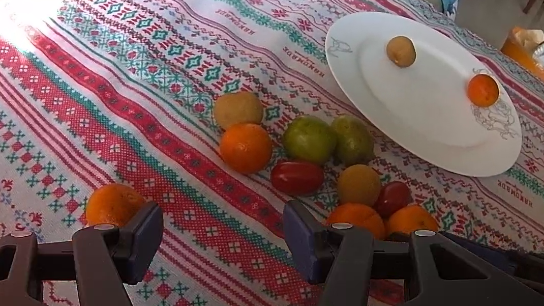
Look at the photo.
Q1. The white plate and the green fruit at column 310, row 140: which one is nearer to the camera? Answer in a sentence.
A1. Between the white plate and the green fruit at column 310, row 140, the lens is nearest to the green fruit.

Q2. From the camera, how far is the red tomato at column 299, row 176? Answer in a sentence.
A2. The red tomato at column 299, row 176 is at a depth of 20.5 centimeters.

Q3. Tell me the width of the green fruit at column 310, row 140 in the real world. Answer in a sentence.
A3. Measured across, the green fruit at column 310, row 140 comes to 3.2 centimeters.

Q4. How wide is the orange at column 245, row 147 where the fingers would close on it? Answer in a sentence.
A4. From the image, the width of the orange at column 245, row 147 is estimated at 2.9 centimeters.

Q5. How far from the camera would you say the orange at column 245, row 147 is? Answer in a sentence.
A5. The distance from the camera to the orange at column 245, row 147 comes out to 20.5 centimeters.

